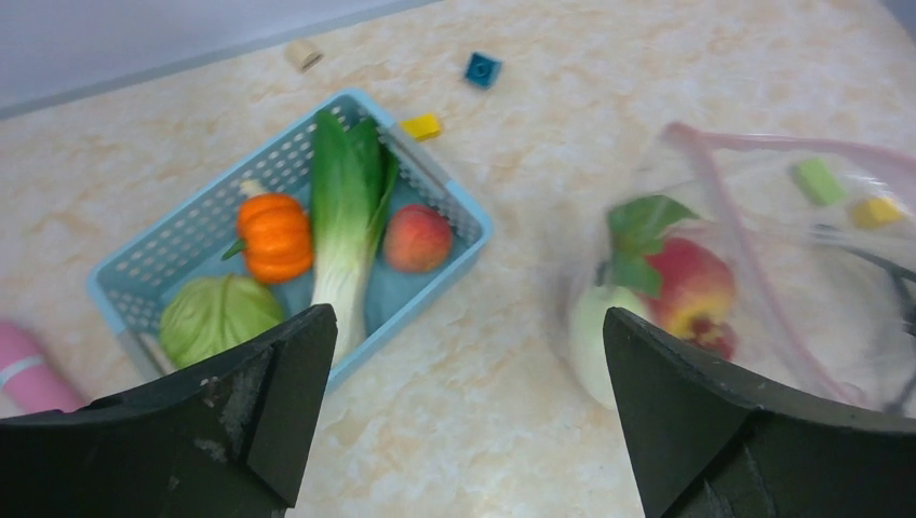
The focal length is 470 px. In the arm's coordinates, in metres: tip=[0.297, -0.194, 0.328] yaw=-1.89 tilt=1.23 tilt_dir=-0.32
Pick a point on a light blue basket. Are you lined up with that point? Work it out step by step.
Light blue basket: at (173, 254)
Spot straight below the gripper: (463, 394)
Offset right in the picture ≈ -0.276 m
Offset up in the picture ≈ 0.122 m
Picture right, in the arm's axes = (cos(yaw), sin(yaw)) = (cos(-1.89), sin(-1.89)) = (-0.314, -0.949)
Picture up, in the arm's axes = (-sin(yaw), cos(yaw)) = (0.949, -0.314)
Move = offset right * picture right + offset up * picture up = -0.276 * (-0.314, -0.949) + 0.122 * (0.949, -0.314) = (0.202, 0.224) m
Target = tip + move = (0.297, -0.194) + (0.202, 0.224) = (0.499, 0.030) m
Length of the move = sqrt(0.202^2 + 0.224^2) = 0.302 m
Lined up (within 0.02 m)? 0.302 >= 0.02, so no
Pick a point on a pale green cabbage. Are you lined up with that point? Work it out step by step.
Pale green cabbage: at (224, 308)
Spot straight below the gripper: (463, 394)
Offset right in the picture ≈ -0.198 m
Offset up in the picture ≈ 0.062 m
Picture right, in the arm's axes = (cos(yaw), sin(yaw)) = (cos(-1.89), sin(-1.89)) = (-0.314, -0.949)
Picture up, in the arm's axes = (-sin(yaw), cos(yaw)) = (0.949, -0.314)
Move = offset right * picture right + offset up * picture up = -0.198 * (-0.314, -0.949) + 0.062 * (0.949, -0.314) = (0.121, 0.168) m
Target = tip + move = (0.297, -0.194) + (0.121, 0.168) = (0.418, -0.026) m
Length of the move = sqrt(0.121^2 + 0.168^2) = 0.207 m
Lined up (within 0.02 m)? 0.207 >= 0.02, so no
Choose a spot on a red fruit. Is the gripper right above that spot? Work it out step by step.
Red fruit: at (418, 234)
Spot straight below the gripper: (463, 394)
Offset right in the picture ≈ -0.041 m
Offset up in the picture ≈ 0.134 m
Picture right, in the arm's axes = (cos(yaw), sin(yaw)) = (cos(-1.89), sin(-1.89)) = (-0.314, -0.949)
Picture up, in the arm's axes = (-sin(yaw), cos(yaw)) = (0.949, -0.314)
Move = offset right * picture right + offset up * picture up = -0.041 * (-0.314, -0.949) + 0.134 * (0.949, -0.314) = (0.140, -0.003) m
Target = tip + move = (0.297, -0.194) + (0.140, -0.003) = (0.437, -0.197) m
Length of the move = sqrt(0.140^2 + (-0.003)^2) = 0.140 m
Lined up (within 0.02 m)? 0.140 >= 0.02, so no
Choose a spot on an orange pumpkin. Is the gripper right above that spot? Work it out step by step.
Orange pumpkin: at (274, 227)
Spot straight below the gripper: (463, 394)
Offset right in the picture ≈ -0.160 m
Offset up in the picture ≈ 0.128 m
Picture right, in the arm's axes = (cos(yaw), sin(yaw)) = (cos(-1.89), sin(-1.89)) = (-0.314, -0.949)
Picture up, in the arm's axes = (-sin(yaw), cos(yaw)) = (0.949, -0.314)
Move = offset right * picture right + offset up * picture up = -0.160 * (-0.314, -0.949) + 0.128 * (0.949, -0.314) = (0.172, 0.112) m
Target = tip + move = (0.297, -0.194) + (0.172, 0.112) = (0.469, -0.082) m
Length of the move = sqrt(0.172^2 + 0.112^2) = 0.205 m
Lined up (within 0.02 m)? 0.205 >= 0.02, so no
